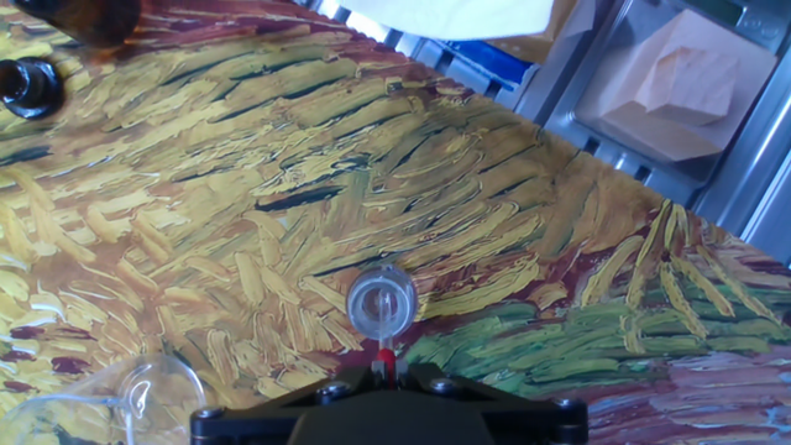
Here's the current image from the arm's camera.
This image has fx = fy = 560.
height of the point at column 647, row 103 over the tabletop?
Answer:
It's 7.9 centimetres up.
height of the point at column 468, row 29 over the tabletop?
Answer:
It's 9.3 centimetres up.
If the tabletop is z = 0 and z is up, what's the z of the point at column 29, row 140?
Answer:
Its height is 0.0 centimetres.
